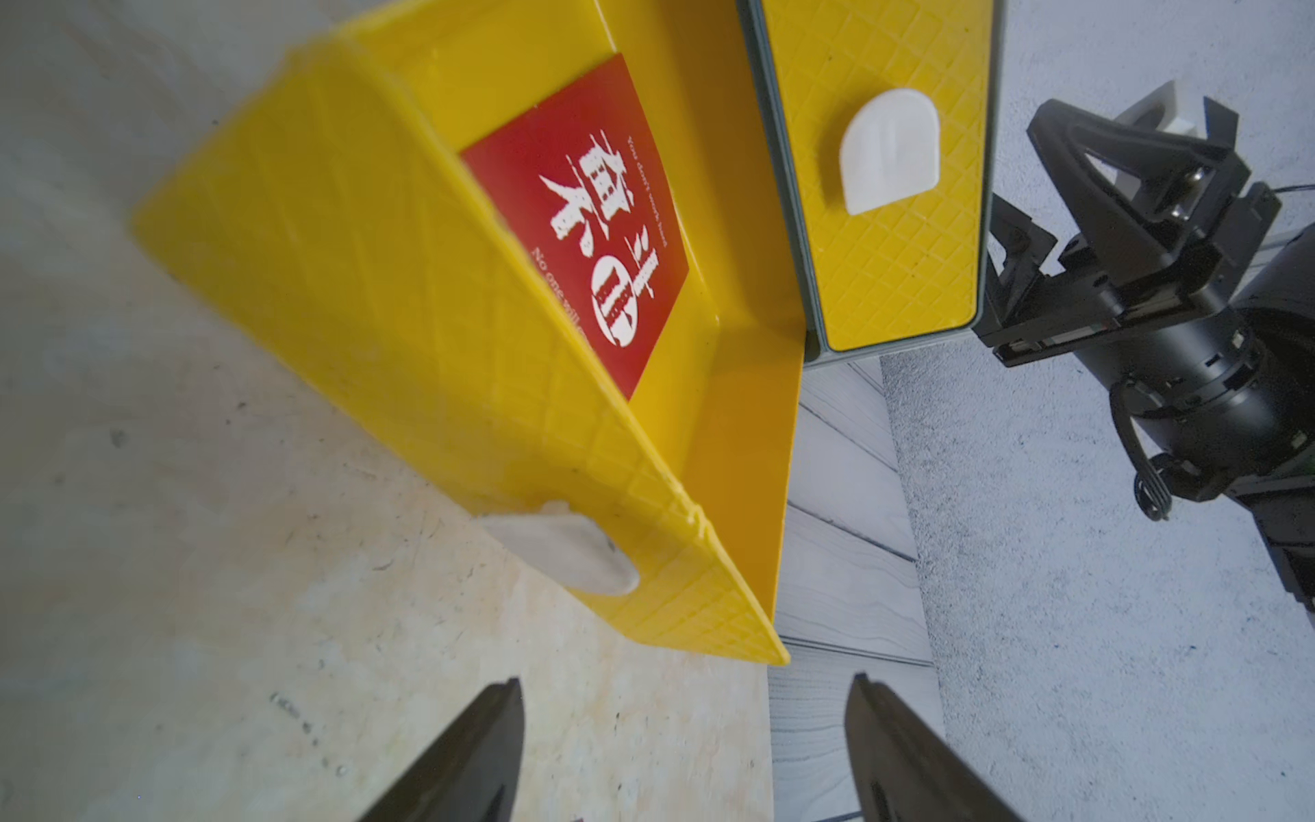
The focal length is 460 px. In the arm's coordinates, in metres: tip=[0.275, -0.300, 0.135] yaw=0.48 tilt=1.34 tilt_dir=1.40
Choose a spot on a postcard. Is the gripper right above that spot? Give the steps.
Postcard: pixel (604, 234)
Where the gripper would land: (291, 683)
Offset right in the image: about 0.020 m
Offset up in the image: about 0.152 m
Image right, in the arm's axes = (cos(yaw), sin(yaw)) = (cos(0.48), sin(0.48)) = (0.887, 0.462)
Image up, in the arm's axes = (-sin(yaw), cos(yaw)) = (-0.462, 0.887)
Move = offset right * image right + offset up * image up = 0.020 * (0.887, 0.462) + 0.152 * (-0.462, 0.887) = (-0.052, 0.144) m
Target = tip + move = (0.275, -0.300) + (-0.052, 0.144) = (0.223, -0.156) m
Length of the move = sqrt((-0.052)^2 + 0.144^2) = 0.153 m
Lined up (within 0.02 m)? 0.153 >= 0.02, so no
